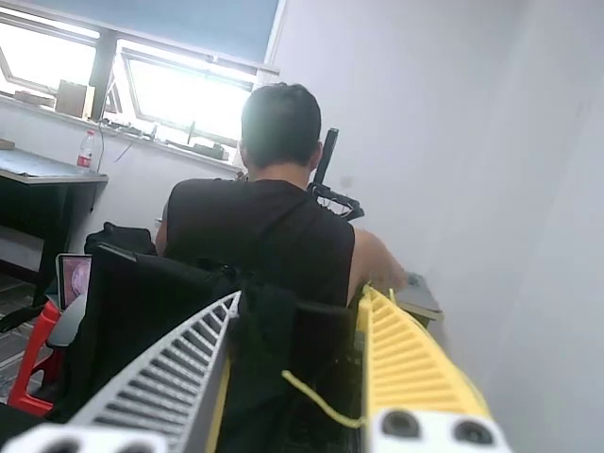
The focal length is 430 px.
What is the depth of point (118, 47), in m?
2.587
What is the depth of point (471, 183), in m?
2.086
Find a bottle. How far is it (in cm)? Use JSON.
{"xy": [85, 158], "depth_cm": 264.0}
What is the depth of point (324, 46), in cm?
232.3
